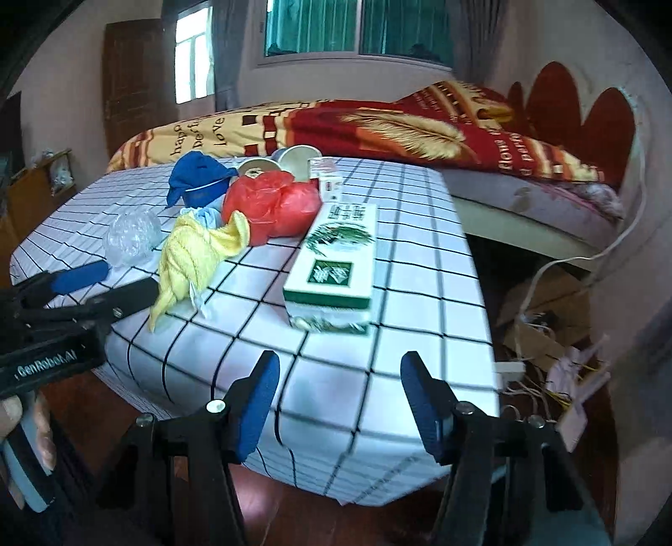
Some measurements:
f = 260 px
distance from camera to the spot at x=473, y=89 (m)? about 1.004 m
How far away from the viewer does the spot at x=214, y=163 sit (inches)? about 11.4 in
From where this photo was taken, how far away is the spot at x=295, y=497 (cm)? about 39.4 cm
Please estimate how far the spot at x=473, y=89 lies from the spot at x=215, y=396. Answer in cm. about 173.1 cm
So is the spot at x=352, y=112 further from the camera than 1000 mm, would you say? no
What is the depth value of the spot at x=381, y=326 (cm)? about 17.6 cm
